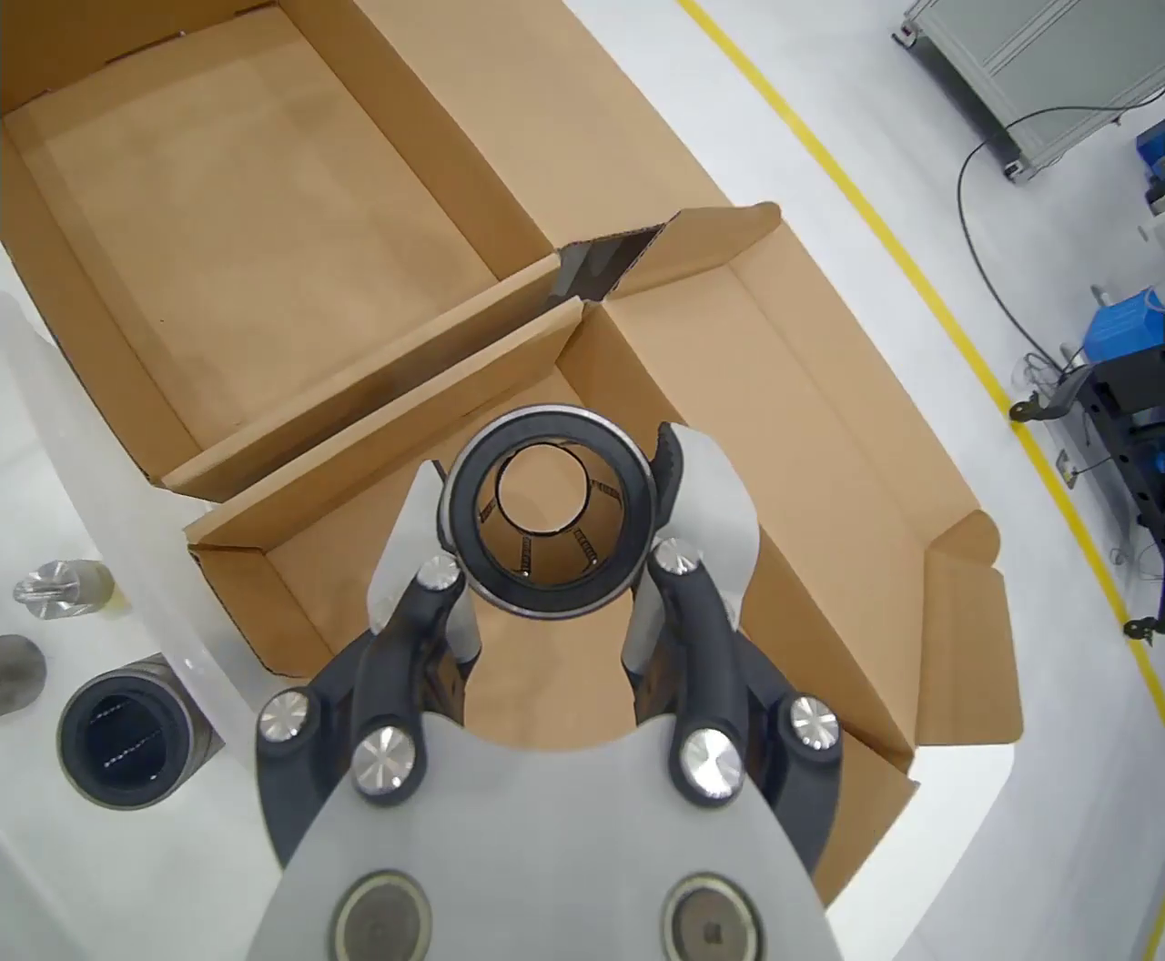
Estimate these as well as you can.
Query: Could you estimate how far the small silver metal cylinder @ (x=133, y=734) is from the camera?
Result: around 15.1 centimetres
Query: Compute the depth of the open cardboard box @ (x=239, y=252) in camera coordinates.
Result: around 25.5 centimetres
